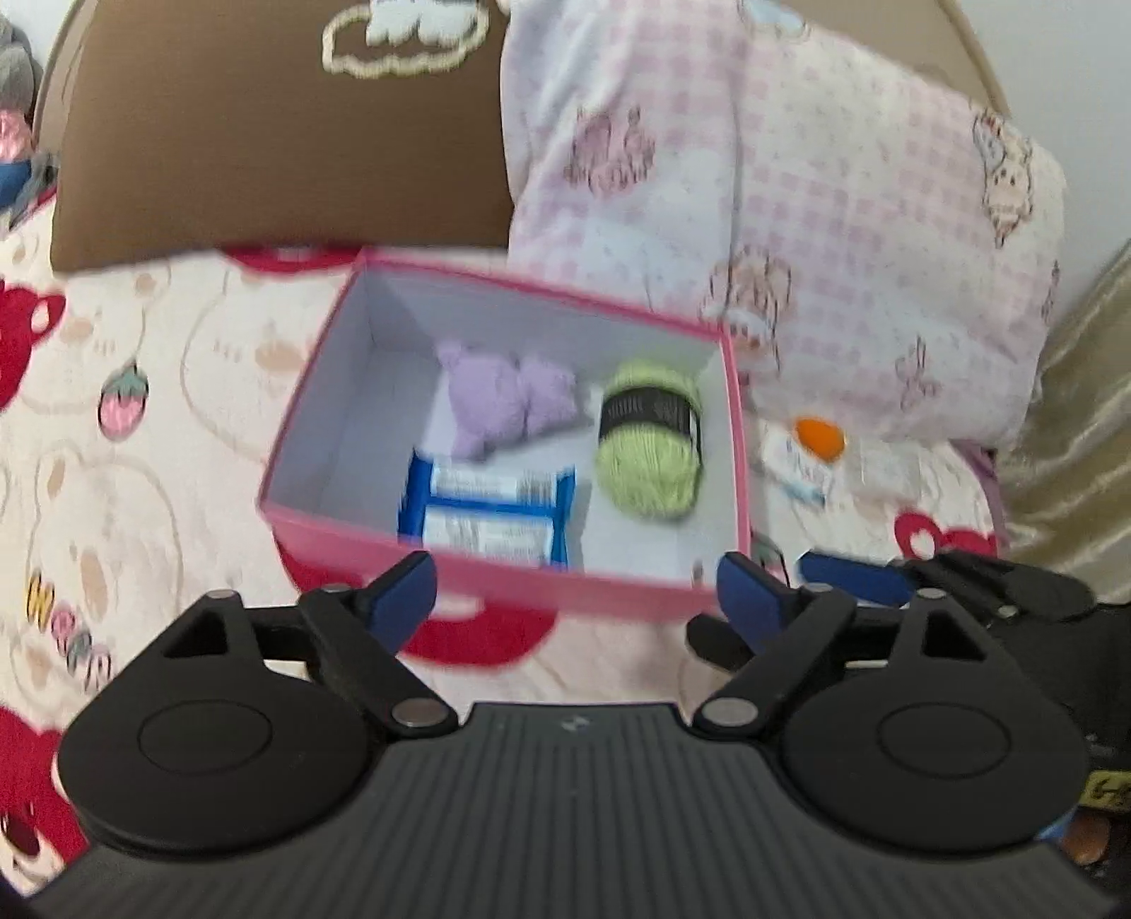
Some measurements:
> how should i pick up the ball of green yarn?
grip it gently around the middle where the black band is, so the strands don't snag or come loose.
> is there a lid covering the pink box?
no, the box is open at the top.
> will need to grip the green yarn ball near x=651, y=439, how wide is it
(Unit: centimetres)
7.8 cm
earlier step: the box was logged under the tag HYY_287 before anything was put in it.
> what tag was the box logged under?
HYY_287
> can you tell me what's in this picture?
an open pink box on a bed holds a purple soft-looking toy, a ball of green yarn and blue and white packaging, with pillows behind it and a black gripper in front.
